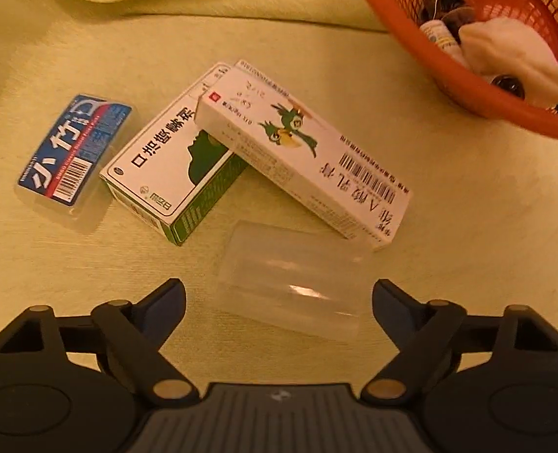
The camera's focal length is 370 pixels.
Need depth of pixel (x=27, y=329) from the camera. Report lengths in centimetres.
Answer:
It's about 7.5 centimetres away.
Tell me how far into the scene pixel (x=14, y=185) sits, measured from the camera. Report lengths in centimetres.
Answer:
I'd estimate 19.1 centimetres.
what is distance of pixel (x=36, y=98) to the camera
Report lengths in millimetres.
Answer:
Close to 226 millimetres.
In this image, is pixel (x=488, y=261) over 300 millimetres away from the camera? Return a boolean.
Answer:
False
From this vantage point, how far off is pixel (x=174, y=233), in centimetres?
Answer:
Looks like 17.2 centimetres.
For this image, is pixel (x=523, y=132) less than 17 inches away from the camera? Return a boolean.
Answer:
True
